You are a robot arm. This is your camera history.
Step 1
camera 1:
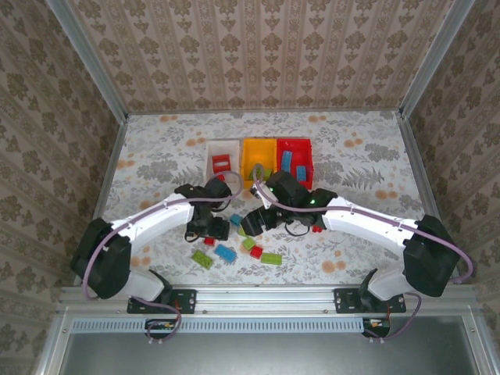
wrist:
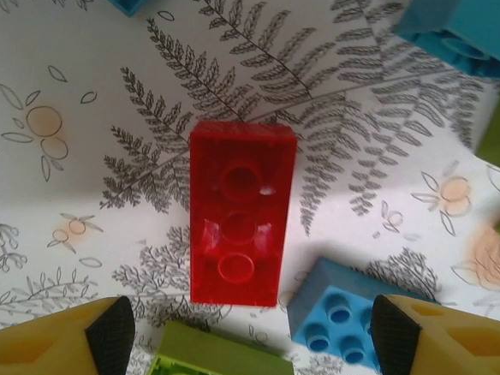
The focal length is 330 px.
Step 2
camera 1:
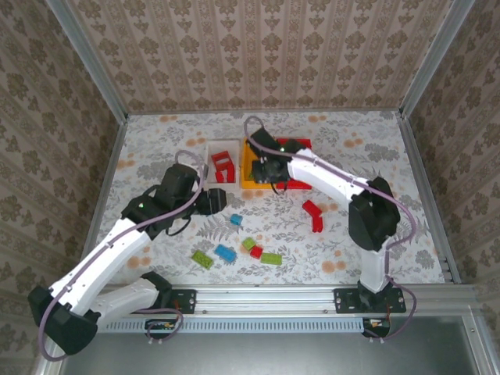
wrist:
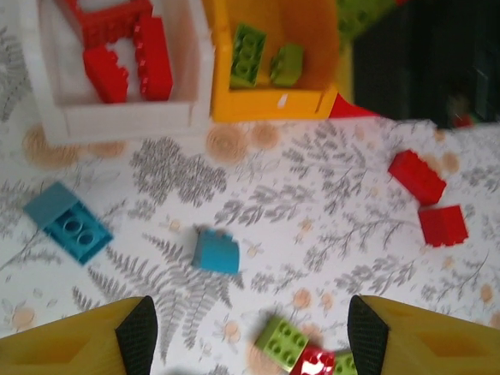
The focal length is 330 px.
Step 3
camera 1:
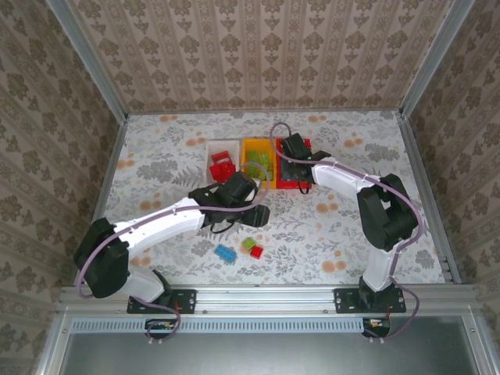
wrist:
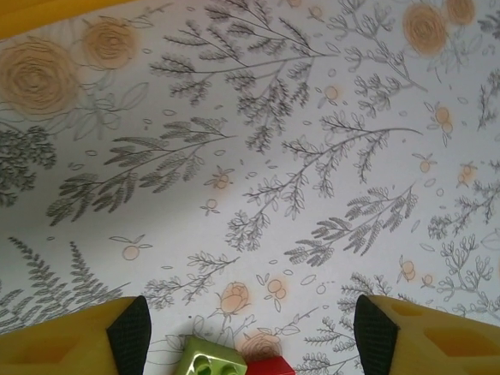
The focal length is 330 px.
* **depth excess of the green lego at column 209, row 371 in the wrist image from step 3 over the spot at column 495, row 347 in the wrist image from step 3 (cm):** 10.8
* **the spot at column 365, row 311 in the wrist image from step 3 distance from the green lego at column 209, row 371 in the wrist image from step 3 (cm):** 11.6
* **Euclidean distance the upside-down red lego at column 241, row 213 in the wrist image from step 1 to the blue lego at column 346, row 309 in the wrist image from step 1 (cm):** 5.4
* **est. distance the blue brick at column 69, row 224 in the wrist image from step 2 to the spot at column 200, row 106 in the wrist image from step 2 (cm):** 13.0
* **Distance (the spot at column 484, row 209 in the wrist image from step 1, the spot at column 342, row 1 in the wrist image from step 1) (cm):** 9.7
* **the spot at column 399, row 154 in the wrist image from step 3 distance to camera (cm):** 23.7
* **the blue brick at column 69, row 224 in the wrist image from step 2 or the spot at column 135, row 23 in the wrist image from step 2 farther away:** spot at column 135, row 23 in the wrist image from step 2
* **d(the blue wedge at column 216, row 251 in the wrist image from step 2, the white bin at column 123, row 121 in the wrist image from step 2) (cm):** 12.2
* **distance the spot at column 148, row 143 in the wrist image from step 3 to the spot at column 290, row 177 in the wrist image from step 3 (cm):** 8.8
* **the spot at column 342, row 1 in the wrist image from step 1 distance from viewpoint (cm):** 10.4
